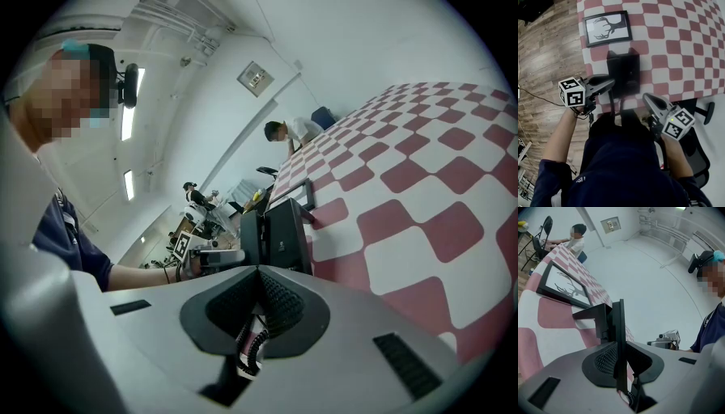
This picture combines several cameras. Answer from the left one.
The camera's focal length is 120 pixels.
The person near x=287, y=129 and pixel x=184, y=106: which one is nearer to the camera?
The person near x=287, y=129 sits closer.

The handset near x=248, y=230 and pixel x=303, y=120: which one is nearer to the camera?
The handset near x=248, y=230 sits closer.

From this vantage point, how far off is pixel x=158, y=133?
The depth is 227.4 cm.

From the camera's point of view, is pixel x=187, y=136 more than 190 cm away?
Yep.

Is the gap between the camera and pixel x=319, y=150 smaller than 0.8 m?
Yep.

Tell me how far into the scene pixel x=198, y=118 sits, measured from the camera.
The camera is 223.7 cm from pixel x=198, y=118.

